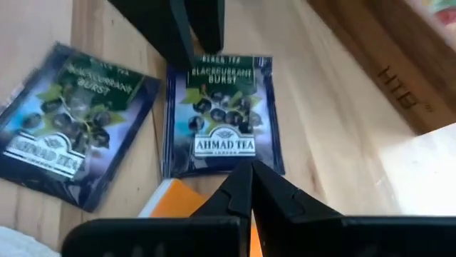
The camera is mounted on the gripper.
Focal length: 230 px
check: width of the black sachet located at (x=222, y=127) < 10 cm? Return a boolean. True
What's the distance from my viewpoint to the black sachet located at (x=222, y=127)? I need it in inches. 5.1 in.
